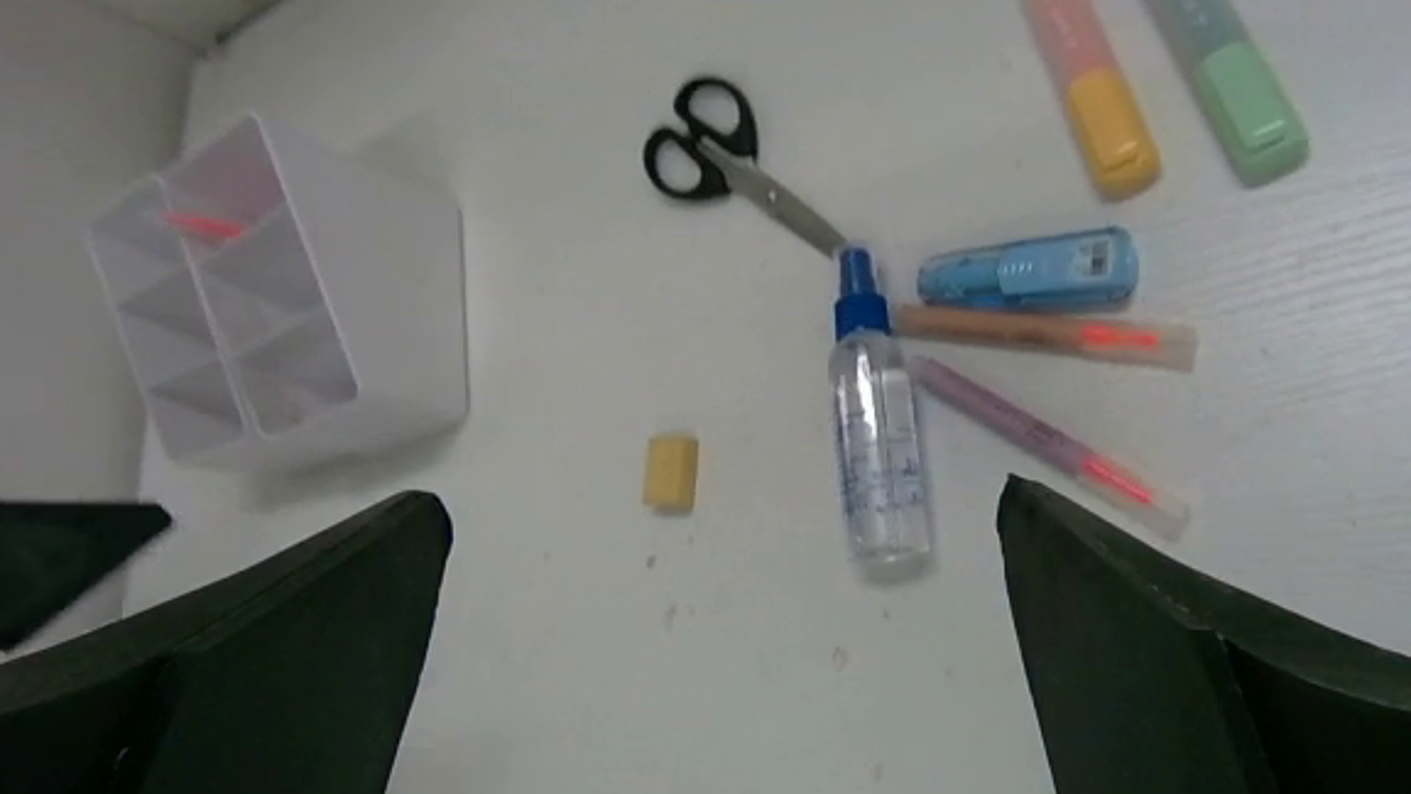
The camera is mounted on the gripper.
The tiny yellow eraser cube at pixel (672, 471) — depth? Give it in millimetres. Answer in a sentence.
Relative to the camera, the tiny yellow eraser cube at pixel (672, 471) sits at a depth of 448 millimetres.
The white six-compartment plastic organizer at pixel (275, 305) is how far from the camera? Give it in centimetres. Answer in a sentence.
From the viewpoint of this photo, the white six-compartment plastic organizer at pixel (275, 305) is 57.0 centimetres away.
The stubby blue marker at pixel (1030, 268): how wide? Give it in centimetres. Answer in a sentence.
The true width of the stubby blue marker at pixel (1030, 268) is 2.7 centimetres.
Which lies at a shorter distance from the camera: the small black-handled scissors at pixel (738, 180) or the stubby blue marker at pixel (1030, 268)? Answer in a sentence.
Of the small black-handled scissors at pixel (738, 180) and the stubby blue marker at pixel (1030, 268), the one in front from the camera's view is the stubby blue marker.
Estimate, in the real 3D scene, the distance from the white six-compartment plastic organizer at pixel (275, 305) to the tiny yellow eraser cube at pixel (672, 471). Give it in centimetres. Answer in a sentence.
A straight line from the white six-compartment plastic organizer at pixel (275, 305) to the tiny yellow eraser cube at pixel (672, 471) would be 28.8 centimetres long.
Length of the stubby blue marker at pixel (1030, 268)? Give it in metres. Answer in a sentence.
From one end to the other, the stubby blue marker at pixel (1030, 268) is roughly 0.085 metres.
